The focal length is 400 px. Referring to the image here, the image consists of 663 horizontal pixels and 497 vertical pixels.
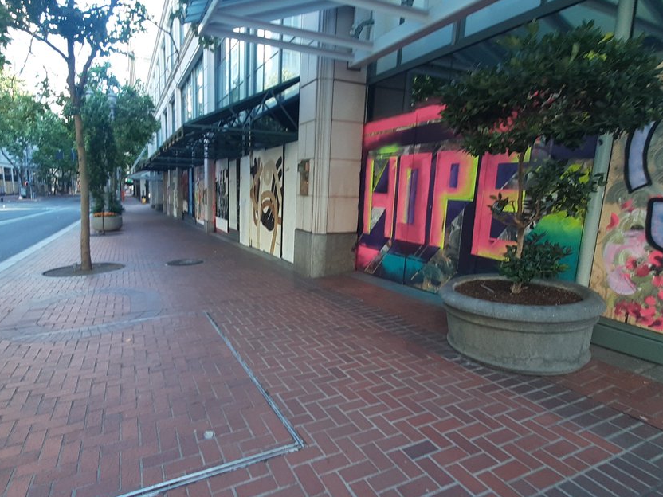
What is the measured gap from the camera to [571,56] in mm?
3567

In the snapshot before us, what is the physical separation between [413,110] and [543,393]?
16.3 ft

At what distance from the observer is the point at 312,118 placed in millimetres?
8019

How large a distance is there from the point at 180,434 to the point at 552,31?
233 inches

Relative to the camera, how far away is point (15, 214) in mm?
25798

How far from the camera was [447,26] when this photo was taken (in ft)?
21.5

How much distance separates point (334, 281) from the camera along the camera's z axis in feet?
26.1

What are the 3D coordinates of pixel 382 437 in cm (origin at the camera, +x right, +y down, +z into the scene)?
(35, 139, 296)

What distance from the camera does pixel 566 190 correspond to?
418cm

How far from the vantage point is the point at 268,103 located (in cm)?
1003

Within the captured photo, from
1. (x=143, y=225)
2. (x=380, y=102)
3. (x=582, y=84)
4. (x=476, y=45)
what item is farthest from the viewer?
(x=143, y=225)

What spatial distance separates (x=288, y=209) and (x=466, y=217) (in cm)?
462

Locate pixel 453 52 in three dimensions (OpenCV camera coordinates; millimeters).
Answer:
(1774, -2929, 6463)

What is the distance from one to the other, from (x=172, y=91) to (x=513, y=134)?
2516 cm

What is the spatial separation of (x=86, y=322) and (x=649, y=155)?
6.77 meters

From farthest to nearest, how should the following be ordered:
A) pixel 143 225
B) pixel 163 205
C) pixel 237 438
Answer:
pixel 163 205 → pixel 143 225 → pixel 237 438

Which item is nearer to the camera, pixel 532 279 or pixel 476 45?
pixel 532 279

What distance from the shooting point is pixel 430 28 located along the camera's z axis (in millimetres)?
5884

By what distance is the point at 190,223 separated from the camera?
2014 cm

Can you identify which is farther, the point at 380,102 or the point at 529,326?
the point at 380,102

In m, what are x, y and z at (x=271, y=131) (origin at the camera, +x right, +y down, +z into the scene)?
(-1.44, -2.67, 9.24)

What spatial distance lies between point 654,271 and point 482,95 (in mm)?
2466
